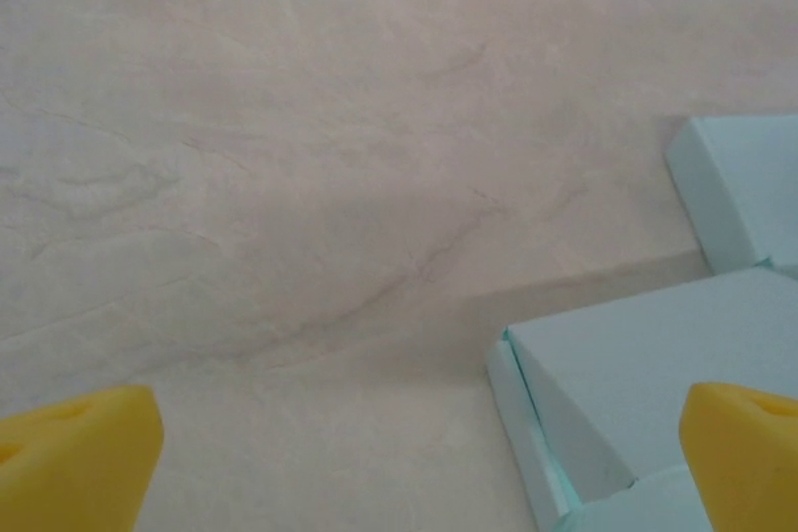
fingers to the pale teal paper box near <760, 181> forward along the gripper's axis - 20.6cm
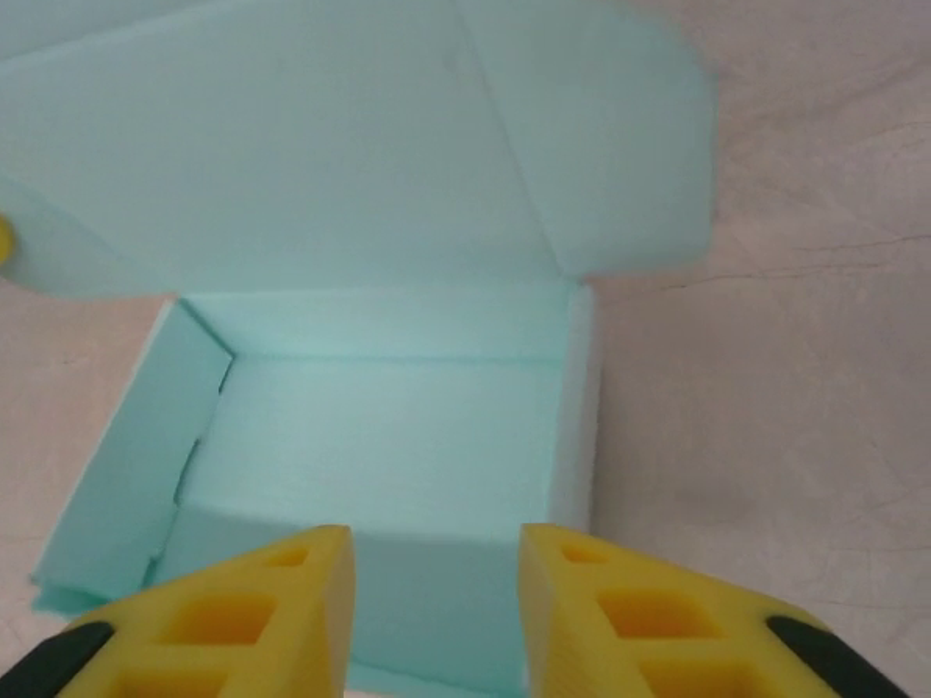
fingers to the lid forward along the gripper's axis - 5.8cm
